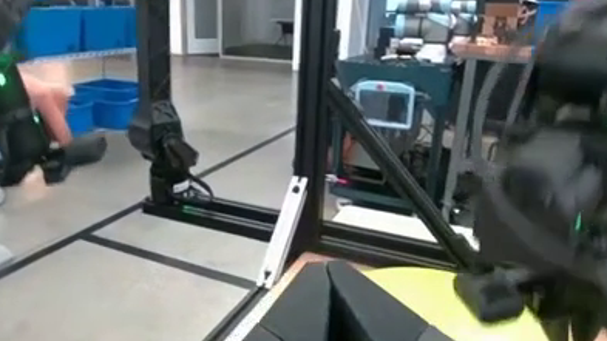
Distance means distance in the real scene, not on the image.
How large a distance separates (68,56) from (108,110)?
516mm

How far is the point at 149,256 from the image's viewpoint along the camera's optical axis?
6.395ft

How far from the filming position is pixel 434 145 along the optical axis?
2253mm

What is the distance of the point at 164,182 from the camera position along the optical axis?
2.358ft

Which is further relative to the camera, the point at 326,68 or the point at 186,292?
the point at 186,292

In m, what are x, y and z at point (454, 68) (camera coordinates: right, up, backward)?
(0.607, 0.409, -2.077)

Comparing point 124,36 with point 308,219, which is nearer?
point 308,219

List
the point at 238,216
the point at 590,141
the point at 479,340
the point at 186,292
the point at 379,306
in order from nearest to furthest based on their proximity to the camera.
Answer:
the point at 379,306, the point at 590,141, the point at 479,340, the point at 238,216, the point at 186,292

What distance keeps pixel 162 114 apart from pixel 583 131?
510 millimetres

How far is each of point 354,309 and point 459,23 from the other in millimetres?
2101

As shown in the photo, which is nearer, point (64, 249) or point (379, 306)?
point (379, 306)

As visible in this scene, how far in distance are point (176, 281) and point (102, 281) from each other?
0.275 meters

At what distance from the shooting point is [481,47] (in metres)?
2.032

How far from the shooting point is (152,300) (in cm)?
169.2

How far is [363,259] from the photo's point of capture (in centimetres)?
61.5

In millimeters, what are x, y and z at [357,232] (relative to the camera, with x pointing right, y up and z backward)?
(68, -80, -646)

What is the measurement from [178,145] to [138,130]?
0.194ft

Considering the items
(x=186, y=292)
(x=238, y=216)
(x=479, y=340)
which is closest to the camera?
(x=479, y=340)

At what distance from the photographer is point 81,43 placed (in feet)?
8.283

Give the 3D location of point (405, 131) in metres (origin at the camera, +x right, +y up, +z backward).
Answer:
(0.475, 0.179, -2.401)

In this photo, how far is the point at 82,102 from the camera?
2.873 meters

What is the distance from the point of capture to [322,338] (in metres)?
0.068

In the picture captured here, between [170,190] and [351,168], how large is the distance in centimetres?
175.5
